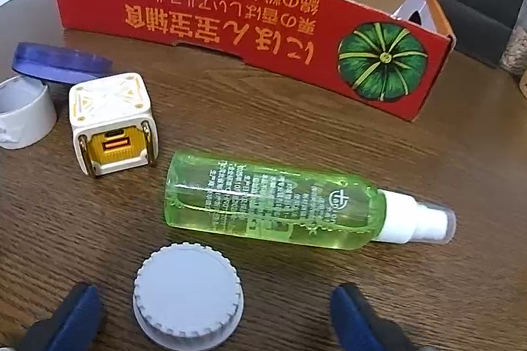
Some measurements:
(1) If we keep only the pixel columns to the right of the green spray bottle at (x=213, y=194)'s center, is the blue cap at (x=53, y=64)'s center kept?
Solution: No
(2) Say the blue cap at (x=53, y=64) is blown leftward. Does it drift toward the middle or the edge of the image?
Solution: The edge
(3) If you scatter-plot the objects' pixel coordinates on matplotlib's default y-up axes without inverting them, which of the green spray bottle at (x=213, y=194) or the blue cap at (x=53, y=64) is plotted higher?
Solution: The green spray bottle
